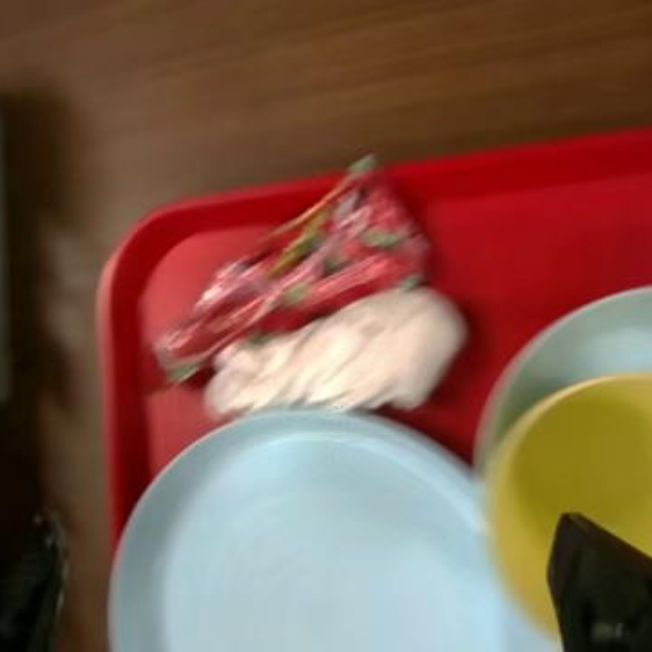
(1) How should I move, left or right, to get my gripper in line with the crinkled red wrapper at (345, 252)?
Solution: Right.
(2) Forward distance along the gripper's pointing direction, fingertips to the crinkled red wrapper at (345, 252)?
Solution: 16.4 cm.
